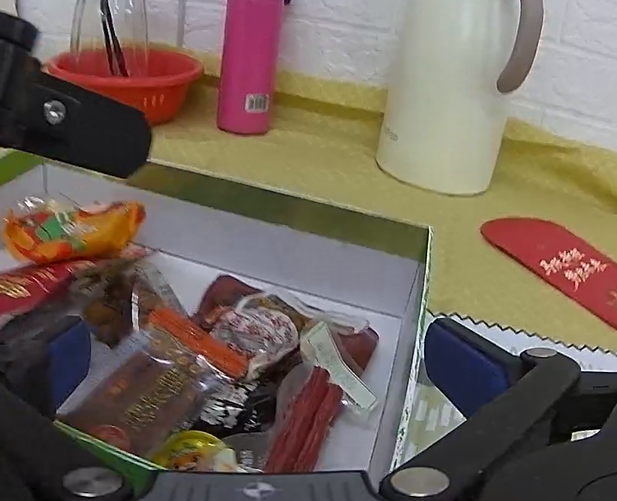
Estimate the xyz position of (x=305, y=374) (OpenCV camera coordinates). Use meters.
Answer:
(-0.001, 0.059, 0.261)

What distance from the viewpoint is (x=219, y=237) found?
364 mm

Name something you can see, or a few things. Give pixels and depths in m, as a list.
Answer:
- open box (397,289): 0.349 m
- snack packets (184,334): 0.255 m

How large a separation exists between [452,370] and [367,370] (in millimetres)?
196

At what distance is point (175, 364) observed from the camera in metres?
0.242

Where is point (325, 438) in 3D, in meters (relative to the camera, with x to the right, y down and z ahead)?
(0.009, 0.091, 0.257)

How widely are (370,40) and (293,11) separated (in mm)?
102

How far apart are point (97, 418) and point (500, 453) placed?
0.188 meters

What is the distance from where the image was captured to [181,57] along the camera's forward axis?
658mm

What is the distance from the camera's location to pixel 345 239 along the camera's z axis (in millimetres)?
342

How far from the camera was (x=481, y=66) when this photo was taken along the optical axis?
0.498 m

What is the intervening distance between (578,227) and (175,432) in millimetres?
467

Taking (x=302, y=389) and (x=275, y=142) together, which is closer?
(x=302, y=389)

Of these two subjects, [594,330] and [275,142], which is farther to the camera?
[275,142]

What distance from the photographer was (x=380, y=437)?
0.241 meters

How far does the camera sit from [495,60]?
0.496 m

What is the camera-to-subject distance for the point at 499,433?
72mm
